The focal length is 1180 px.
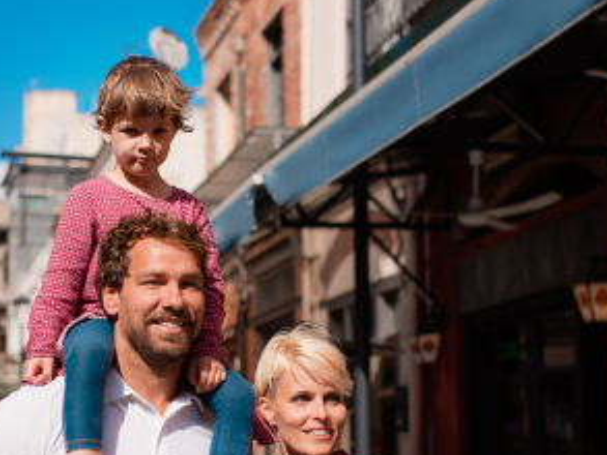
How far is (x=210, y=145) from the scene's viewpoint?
25.9 meters

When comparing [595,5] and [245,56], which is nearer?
[595,5]

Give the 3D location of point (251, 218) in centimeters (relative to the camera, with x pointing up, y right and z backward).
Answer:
(7, -41, -922)

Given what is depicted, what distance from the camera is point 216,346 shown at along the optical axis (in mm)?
2852

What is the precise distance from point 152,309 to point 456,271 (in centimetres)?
1061

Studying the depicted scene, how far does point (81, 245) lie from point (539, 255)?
862cm

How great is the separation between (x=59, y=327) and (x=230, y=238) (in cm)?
701

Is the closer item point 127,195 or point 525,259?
point 127,195

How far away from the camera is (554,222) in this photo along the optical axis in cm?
1079

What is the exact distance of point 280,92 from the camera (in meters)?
21.5

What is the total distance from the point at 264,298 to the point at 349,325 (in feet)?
15.1

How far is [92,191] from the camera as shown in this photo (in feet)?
9.71

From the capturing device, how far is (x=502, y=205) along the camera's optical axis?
1193 cm

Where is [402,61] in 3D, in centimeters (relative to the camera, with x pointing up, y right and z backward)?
(93, 55, -668)

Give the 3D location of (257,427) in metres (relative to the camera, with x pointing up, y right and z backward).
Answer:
(-0.52, -0.12, -3.02)

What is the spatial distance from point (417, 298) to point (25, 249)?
168ft

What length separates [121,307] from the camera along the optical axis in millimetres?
2619

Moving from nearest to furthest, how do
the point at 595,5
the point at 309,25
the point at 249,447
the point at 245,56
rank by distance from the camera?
the point at 249,447, the point at 595,5, the point at 309,25, the point at 245,56

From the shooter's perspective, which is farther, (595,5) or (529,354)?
(529,354)

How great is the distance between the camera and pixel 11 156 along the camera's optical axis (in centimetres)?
6297

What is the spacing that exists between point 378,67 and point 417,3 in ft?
11.0

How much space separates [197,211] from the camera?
317 centimetres

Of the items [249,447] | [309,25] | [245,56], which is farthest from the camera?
[245,56]
